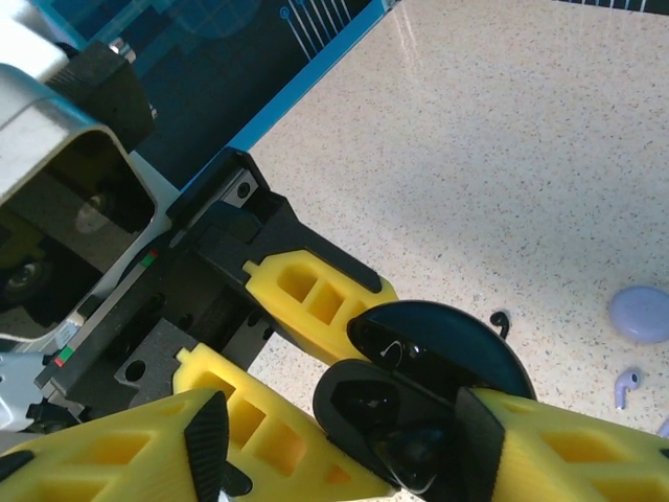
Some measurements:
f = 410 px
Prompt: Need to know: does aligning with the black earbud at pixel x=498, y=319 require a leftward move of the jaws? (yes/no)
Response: no

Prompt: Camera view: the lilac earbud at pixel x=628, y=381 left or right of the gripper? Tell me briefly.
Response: Easy: right.

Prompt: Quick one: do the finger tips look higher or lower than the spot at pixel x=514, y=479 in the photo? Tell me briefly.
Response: The finger tips are higher in the photo.

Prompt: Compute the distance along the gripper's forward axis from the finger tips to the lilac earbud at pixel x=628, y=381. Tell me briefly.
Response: Close to 17.8 cm.

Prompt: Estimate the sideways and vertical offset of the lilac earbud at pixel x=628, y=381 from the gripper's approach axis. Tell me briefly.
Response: Move the gripper 23.1 cm right and 16.0 cm down.

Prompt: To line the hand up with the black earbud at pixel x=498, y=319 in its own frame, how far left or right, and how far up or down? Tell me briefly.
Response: Shift 15.3 cm right and 15.6 cm down.

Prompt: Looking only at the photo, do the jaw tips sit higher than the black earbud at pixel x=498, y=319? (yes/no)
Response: No.

